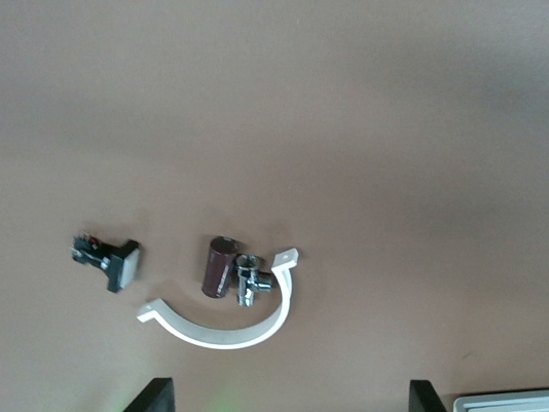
If I add a logo on one half, which half makes it overlap the white curved strip, left or right?
left
Turning the picture 90 degrees clockwise into portrait, which half would hold the white curved strip, the bottom or top?
top
Which direction, left or right, do you sweep the brown cylinder at (223, 251) to get it farther from the gripper, as the camera sees it?
left
